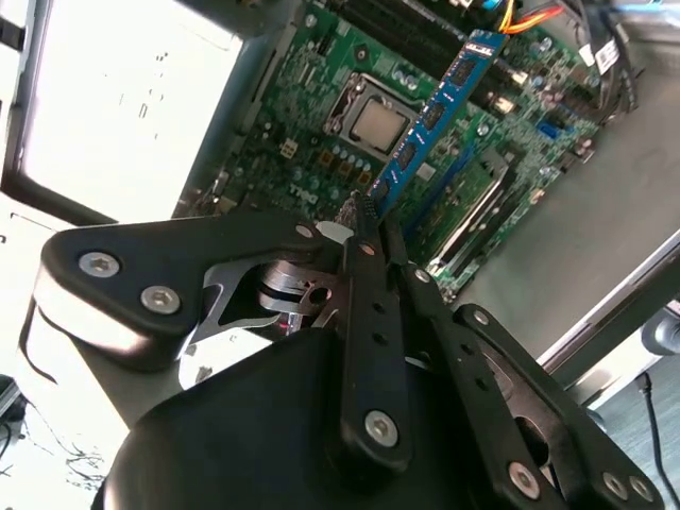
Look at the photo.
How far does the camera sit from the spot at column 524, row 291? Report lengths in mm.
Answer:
339 mm
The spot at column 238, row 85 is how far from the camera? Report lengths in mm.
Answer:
238 mm
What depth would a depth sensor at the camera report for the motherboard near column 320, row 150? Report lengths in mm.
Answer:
349 mm
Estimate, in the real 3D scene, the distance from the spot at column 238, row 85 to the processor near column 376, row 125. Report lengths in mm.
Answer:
130 mm
